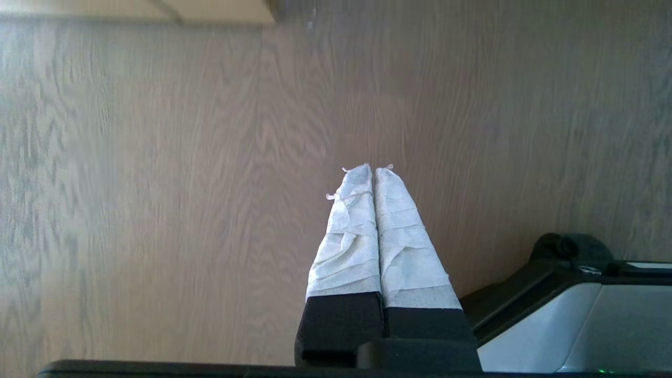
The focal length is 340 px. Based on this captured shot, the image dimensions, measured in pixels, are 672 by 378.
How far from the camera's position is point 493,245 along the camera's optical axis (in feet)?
1.937

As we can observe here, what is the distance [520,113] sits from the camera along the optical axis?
0.565 meters

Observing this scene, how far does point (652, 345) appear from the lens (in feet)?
1.381

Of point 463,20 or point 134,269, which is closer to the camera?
point 463,20

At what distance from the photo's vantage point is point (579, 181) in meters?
0.574

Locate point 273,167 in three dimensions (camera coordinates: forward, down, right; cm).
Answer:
(58.7, -4.3, -10.9)

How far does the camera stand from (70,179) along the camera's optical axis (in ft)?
1.974

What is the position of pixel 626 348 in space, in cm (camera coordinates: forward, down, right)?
(42.0, 19.3, 35.8)

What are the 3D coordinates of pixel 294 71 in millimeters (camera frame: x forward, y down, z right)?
(568, -203, -71)

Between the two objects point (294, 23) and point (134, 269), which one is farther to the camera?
point (134, 269)

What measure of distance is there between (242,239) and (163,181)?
0.172 m

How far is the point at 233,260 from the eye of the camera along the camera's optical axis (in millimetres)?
607

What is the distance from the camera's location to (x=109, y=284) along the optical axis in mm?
622

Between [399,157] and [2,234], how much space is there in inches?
28.75

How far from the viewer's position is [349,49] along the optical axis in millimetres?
562

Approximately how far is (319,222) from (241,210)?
138 millimetres

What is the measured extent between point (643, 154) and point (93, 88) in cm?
93.8

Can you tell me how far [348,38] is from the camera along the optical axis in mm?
560

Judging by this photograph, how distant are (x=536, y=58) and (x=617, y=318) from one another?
39.9cm

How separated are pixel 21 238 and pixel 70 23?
39.3cm
